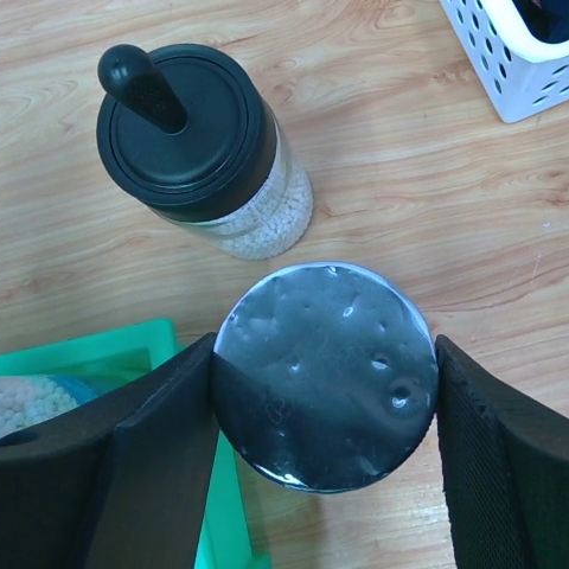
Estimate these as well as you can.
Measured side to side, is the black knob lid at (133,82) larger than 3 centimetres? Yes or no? no
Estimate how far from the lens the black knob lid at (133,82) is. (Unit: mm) about 146 millimetres
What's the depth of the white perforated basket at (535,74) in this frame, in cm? about 21.4 centimetres
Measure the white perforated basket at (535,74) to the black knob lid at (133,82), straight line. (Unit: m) about 0.160 metres
